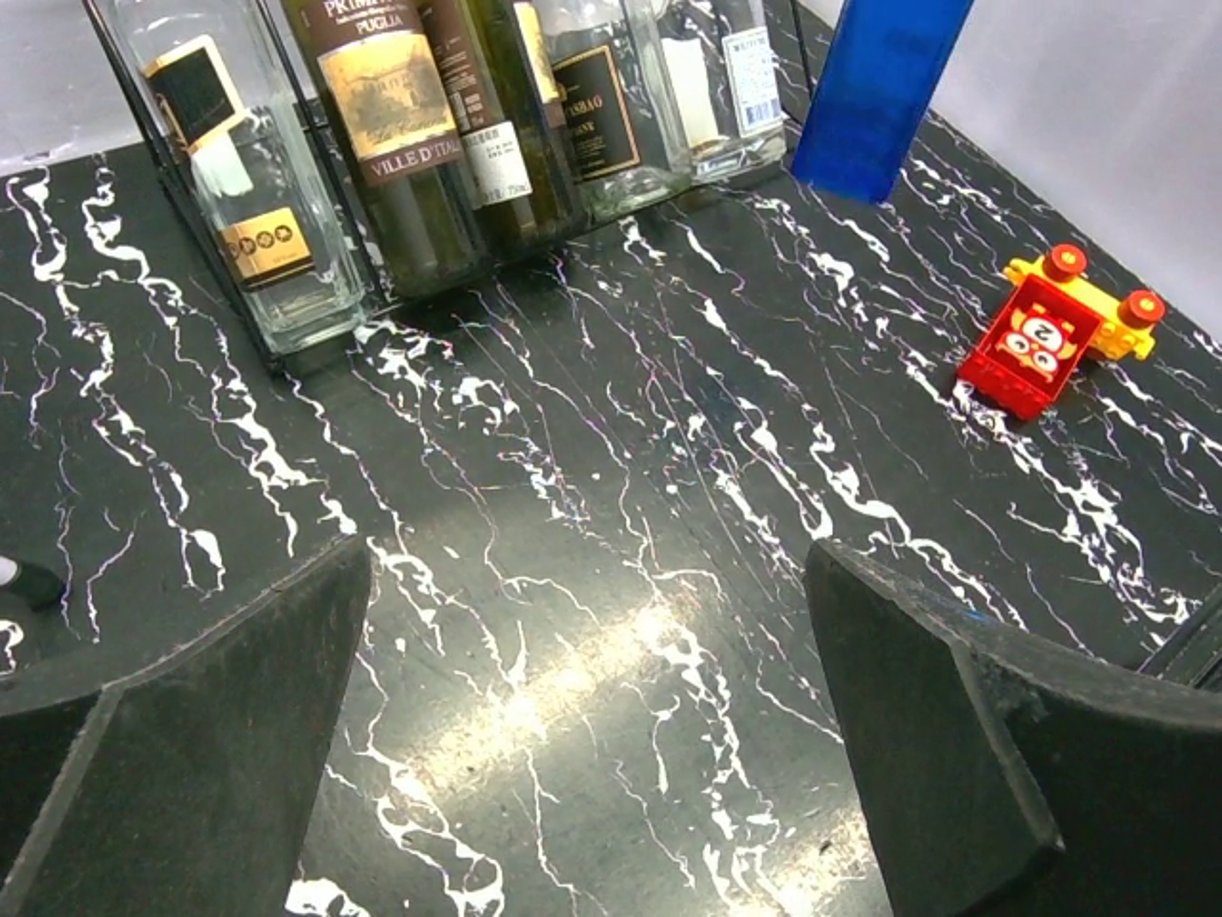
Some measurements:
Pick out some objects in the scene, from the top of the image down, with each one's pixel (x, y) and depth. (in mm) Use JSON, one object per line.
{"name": "clear glass bottle", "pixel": [718, 54], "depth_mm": 548}
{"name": "blue plastic cup", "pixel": [886, 60], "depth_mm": 371}
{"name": "dark green wine bottle", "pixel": [373, 67], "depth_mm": 425}
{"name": "clear glass bottle", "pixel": [209, 71], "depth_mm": 386}
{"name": "dark green wine bottle", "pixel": [503, 94], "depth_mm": 479}
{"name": "clear glass bottle", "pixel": [625, 128], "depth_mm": 516}
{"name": "black wire rack", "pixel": [172, 172], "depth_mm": 422}
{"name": "red and yellow toy", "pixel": [1054, 318], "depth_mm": 572}

